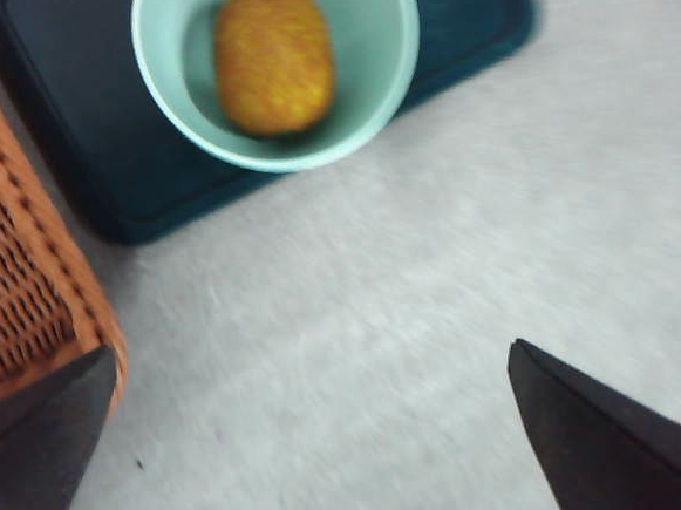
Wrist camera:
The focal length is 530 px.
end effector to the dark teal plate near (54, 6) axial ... 19.6 cm
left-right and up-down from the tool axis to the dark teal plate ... left by 13.6 cm, up by 8.2 cm
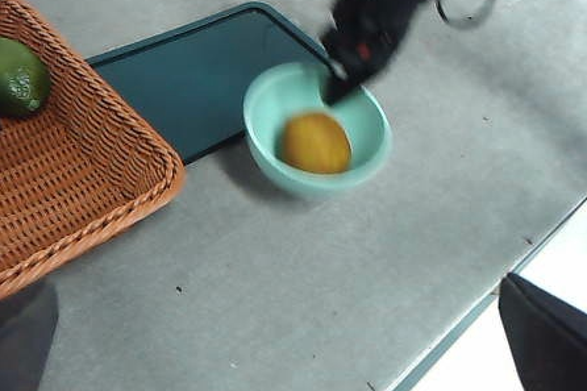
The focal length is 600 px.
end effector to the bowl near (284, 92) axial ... 41.4 cm
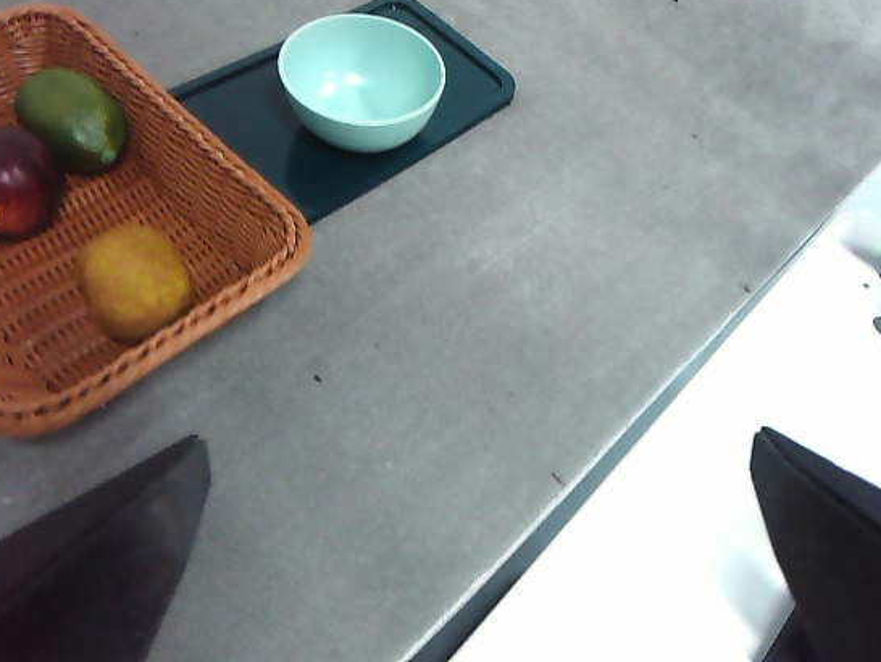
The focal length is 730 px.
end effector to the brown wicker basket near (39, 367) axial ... 26.8 cm
